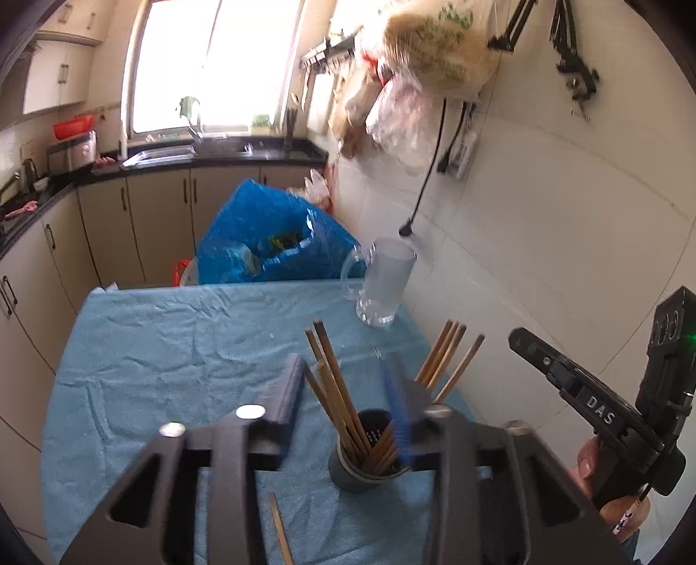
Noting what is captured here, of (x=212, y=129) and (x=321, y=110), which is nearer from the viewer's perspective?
(x=321, y=110)

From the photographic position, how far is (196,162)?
1.075 m

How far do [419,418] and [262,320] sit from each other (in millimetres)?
427

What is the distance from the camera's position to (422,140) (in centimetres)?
57.4

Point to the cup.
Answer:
[365,466]

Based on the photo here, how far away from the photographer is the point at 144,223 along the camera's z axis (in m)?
1.126

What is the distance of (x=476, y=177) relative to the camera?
48.9 cm

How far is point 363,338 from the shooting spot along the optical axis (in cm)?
48.5

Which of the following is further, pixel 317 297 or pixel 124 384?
pixel 317 297

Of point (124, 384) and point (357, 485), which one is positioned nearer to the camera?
point (357, 485)

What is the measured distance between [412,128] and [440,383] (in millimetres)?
572

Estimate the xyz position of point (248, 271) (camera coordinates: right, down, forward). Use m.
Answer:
(-0.278, -0.033, 0.720)

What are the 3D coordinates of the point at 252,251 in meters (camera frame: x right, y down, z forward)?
(-0.282, -0.094, 0.757)

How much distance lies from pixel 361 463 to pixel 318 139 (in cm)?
159.8

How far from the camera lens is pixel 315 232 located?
656 millimetres

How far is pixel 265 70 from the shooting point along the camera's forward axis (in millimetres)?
1346

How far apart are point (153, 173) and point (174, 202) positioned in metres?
0.202

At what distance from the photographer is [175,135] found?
1365 mm
